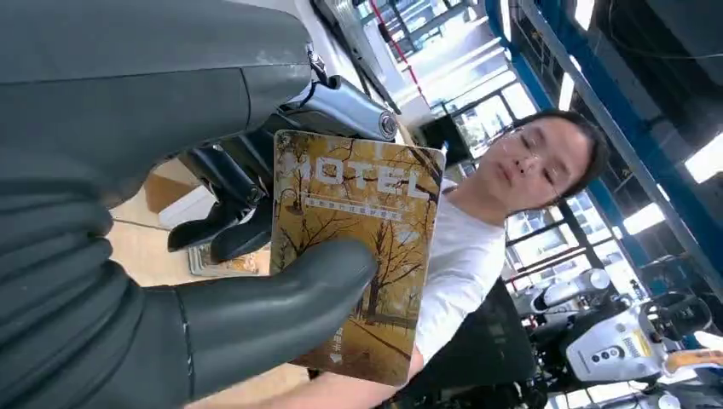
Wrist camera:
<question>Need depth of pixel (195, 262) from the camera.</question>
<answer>Its depth is about 34.9 centimetres.</answer>
